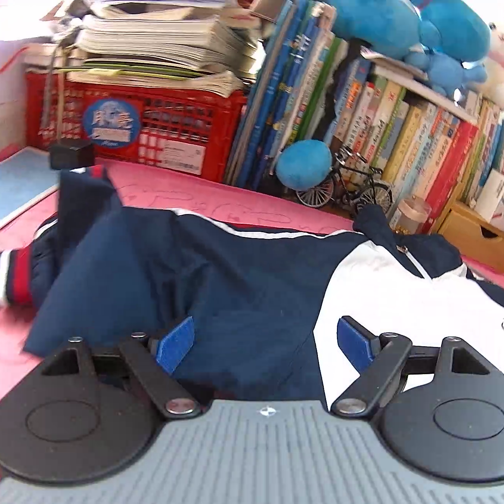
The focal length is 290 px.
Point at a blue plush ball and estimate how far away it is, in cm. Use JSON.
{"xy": [303, 164], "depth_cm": 36.1}
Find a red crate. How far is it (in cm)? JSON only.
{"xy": [132, 127], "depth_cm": 34.9}
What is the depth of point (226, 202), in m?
0.36
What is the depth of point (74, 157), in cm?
30.3
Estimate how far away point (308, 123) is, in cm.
36.9
